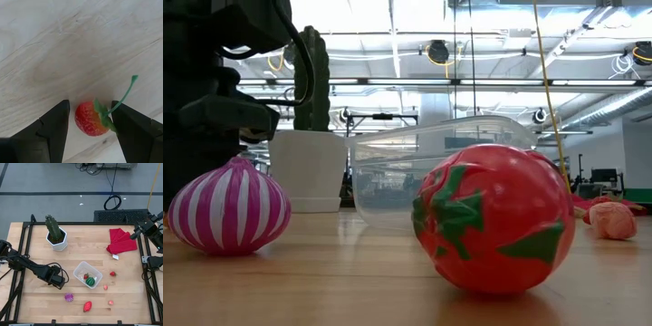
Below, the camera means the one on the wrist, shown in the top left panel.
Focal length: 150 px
Where is the small red berry near (x=90, y=118) vertically relative to where my hand is pointing, in the wrist camera image? The vertical component of the small red berry near (x=90, y=118)'s offset from the gripper axis, in the wrist image, is 0.002 m down.
how much do we shift the wrist sideways to center the fingers on the small red berry near (x=90, y=118) Compared with the fingertips, the small red berry near (x=90, y=118) sits off to the side by 0.001 m left.
